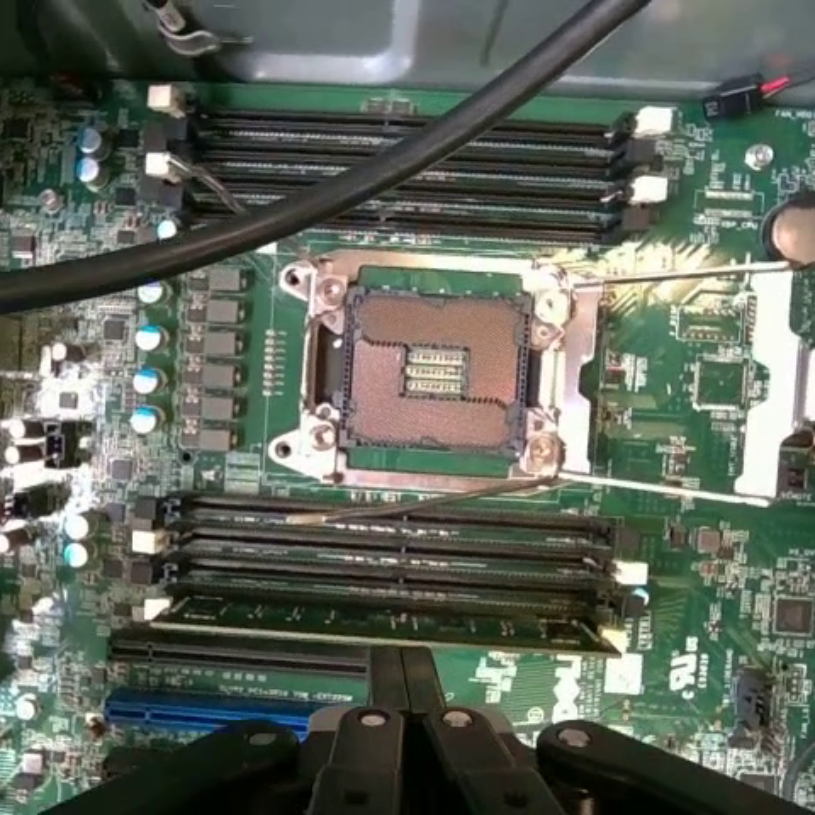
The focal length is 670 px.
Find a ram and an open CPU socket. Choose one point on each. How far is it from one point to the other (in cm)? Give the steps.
Ram: at (384, 617), depth ~ 20.9 cm
Open CPU socket: at (444, 365), depth ~ 21.7 cm
Difference in the image plane ~ 8.1 cm
Depth difference = 21.7 - 20.9 = 0.8 cm
Distance = sqrt(difference in the image plane**2 + depth difference**2) = sqrt(8.1**2 + 0.8**2) = 8.1 cm
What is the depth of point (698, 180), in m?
0.21
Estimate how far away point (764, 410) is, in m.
0.17
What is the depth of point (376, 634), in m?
0.19
